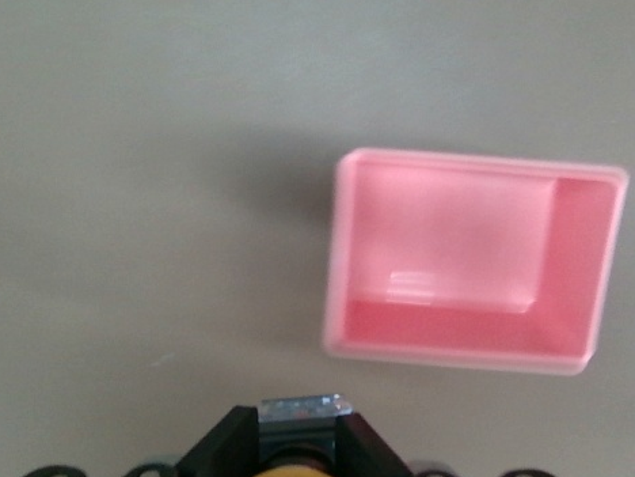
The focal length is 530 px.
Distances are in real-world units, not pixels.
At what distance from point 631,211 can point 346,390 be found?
0.737ft

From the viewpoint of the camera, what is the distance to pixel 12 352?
1.238ft

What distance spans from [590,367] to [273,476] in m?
0.305

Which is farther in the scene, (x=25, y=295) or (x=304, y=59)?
(x=25, y=295)

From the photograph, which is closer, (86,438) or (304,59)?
(304,59)

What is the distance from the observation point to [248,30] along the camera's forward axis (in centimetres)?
32.1

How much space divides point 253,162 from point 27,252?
167 mm

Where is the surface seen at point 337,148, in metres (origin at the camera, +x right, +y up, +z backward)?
(0.013, 0.057, -0.333)

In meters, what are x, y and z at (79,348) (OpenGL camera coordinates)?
(-0.168, -0.078, -0.374)

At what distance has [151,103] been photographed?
13.14 inches

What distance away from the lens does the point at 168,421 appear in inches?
15.08

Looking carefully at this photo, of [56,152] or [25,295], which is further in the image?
[25,295]

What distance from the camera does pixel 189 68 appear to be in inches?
12.90

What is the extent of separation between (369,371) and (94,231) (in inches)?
8.25

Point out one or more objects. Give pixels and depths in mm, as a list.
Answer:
- pink bin (441, 330): 305 mm

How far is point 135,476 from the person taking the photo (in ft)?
0.368

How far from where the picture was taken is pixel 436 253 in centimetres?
34.3

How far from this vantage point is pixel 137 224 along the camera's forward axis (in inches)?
13.84
